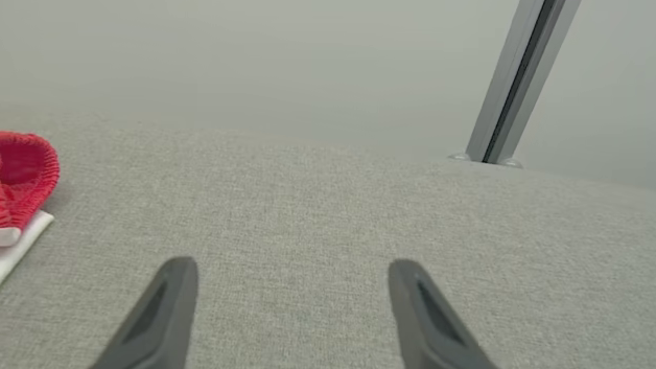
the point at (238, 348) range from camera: 8.3 inches
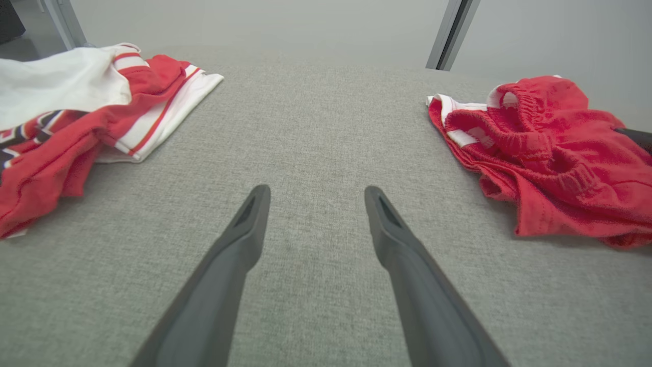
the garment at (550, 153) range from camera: 6.1 inches
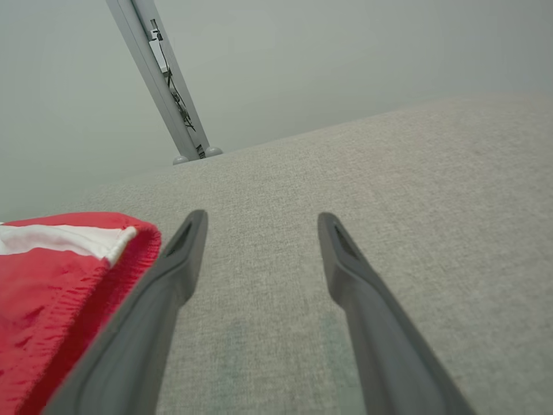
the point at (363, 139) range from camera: 10.9 inches
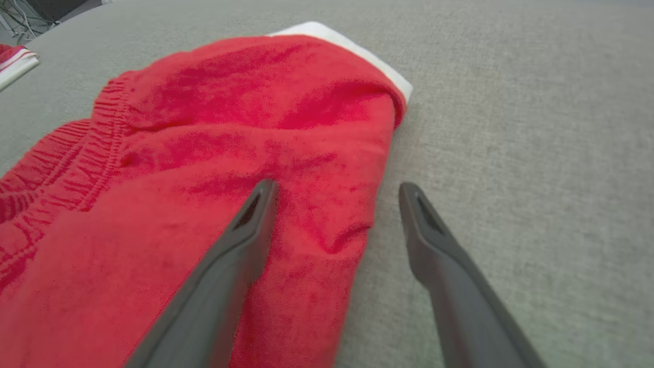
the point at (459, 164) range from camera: 5.2 inches
